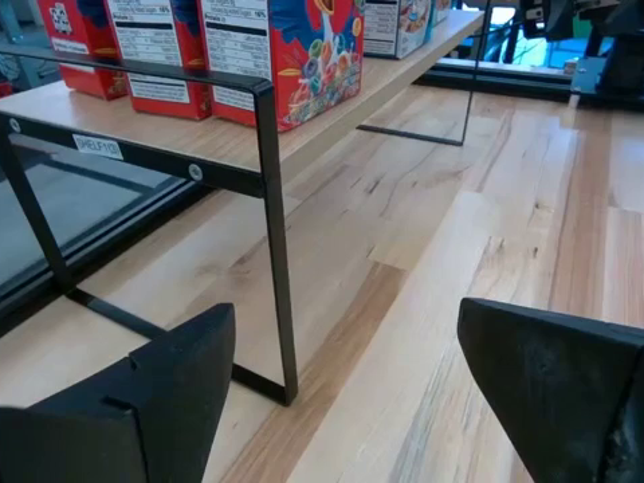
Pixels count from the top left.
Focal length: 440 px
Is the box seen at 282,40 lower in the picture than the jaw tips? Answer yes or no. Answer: no
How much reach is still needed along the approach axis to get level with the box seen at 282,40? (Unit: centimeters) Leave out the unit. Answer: 9.6
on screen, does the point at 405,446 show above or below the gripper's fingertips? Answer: below
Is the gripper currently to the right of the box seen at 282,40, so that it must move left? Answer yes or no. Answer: yes
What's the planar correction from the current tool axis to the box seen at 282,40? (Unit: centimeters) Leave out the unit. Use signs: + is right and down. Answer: [-2.0, -7.3]
